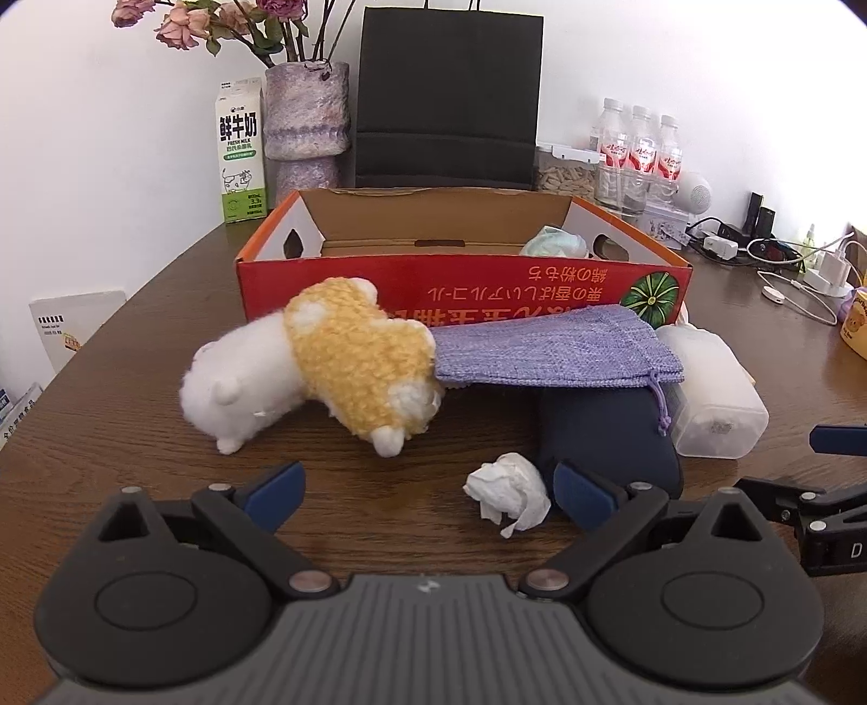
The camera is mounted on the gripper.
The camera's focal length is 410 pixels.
- How much distance lies between the red cardboard box at <426, 255> and the milk carton at <239, 101>, point to point? Measure in centimetres. Number only.
= 48.4
- Measure the width of the white tissue at <510, 486> from the image. Measure in centimetres. Number only.
= 3.0
- What distance separates the milk carton at <239, 101> from the camera? Measure in centimetres. Number only.
= 45.6
- How far does the white-and-yellow plush toy lie from the point of view of this shot? Measure in centimetres. Number only.
= 17.7
